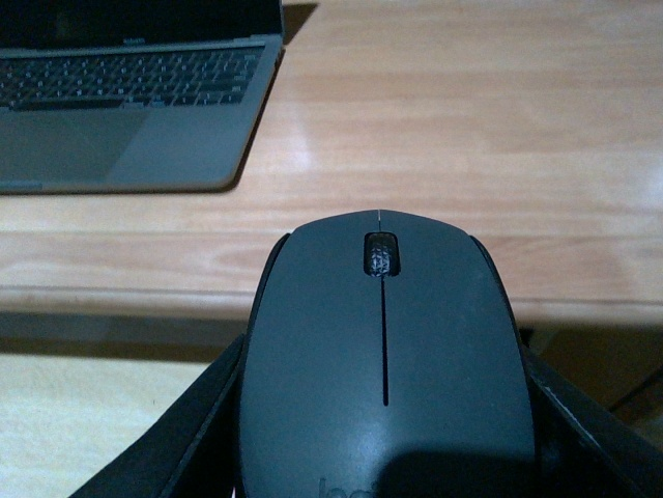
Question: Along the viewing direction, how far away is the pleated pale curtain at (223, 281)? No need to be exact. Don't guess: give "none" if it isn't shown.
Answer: none

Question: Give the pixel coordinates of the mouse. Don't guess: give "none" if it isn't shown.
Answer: (383, 364)

